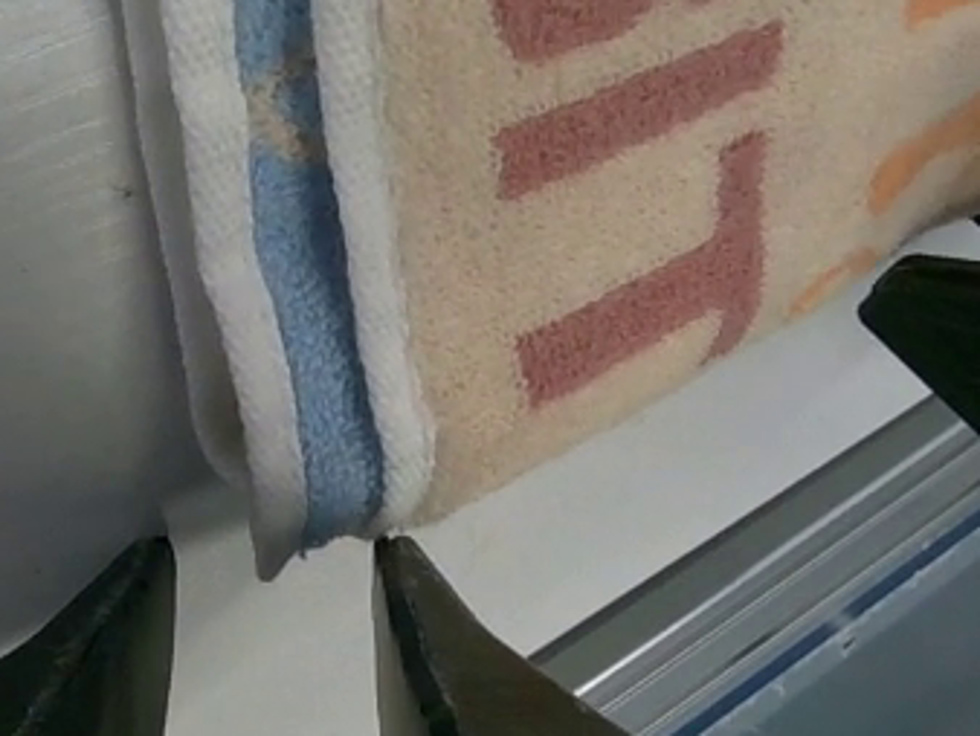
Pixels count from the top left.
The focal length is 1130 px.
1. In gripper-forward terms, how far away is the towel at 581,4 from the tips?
1.7 cm.
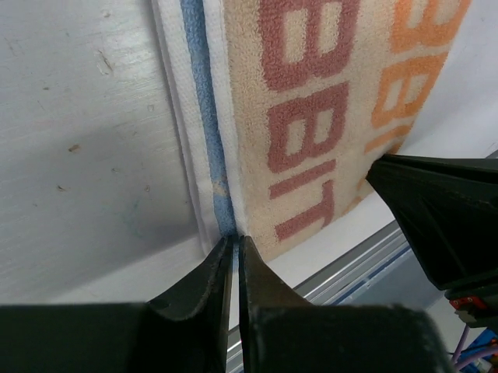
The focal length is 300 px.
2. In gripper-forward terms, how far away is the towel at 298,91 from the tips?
2.8 cm.
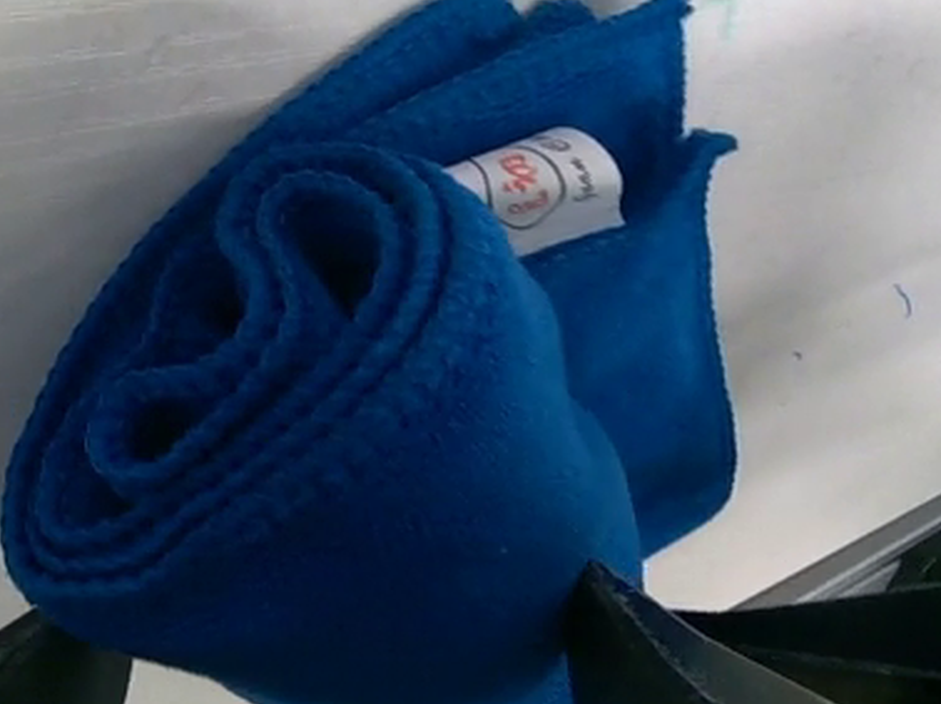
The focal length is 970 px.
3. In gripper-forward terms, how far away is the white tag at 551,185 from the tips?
3.7 cm.
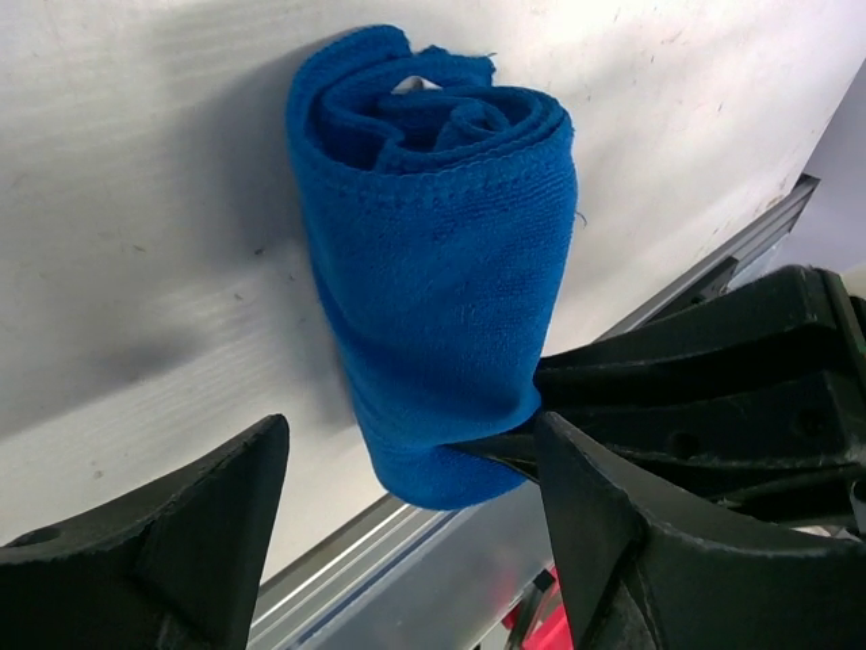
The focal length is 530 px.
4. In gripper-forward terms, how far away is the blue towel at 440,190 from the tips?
1.1 cm.
